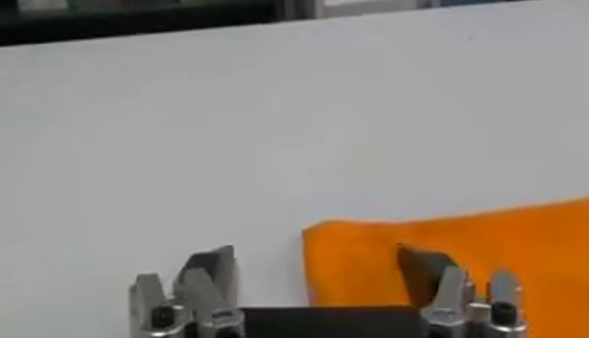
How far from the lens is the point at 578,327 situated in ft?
0.660

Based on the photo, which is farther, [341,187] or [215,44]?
[215,44]

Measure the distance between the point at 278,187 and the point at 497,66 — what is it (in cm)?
19.7

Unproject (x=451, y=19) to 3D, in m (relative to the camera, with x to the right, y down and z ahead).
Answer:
(0.133, -0.127, 0.431)

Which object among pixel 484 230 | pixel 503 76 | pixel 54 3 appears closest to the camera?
pixel 484 230

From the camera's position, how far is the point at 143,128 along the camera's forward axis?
12.52 inches

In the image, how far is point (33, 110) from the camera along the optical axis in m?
0.339

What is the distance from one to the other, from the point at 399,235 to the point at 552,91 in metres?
0.173

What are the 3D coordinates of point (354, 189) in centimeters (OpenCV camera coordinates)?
(3.1, 1.0, 26.8)

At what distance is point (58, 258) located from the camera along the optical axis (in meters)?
0.238

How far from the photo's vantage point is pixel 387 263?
228mm

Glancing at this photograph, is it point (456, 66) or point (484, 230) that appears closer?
point (484, 230)

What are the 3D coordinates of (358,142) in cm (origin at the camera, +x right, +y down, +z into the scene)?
(3.7, -1.6, 30.1)

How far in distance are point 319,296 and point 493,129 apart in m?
0.158

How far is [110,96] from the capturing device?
0.351 metres

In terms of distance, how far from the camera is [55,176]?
28.5cm

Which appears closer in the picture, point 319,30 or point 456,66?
point 456,66

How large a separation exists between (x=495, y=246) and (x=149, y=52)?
0.292 metres

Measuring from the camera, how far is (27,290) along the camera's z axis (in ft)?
0.735

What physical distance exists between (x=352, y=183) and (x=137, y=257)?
0.112 meters

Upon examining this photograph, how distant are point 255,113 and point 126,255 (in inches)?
4.99

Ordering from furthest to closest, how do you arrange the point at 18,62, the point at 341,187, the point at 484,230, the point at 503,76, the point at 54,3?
the point at 54,3 > the point at 18,62 > the point at 503,76 > the point at 341,187 > the point at 484,230

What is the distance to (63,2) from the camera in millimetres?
1390
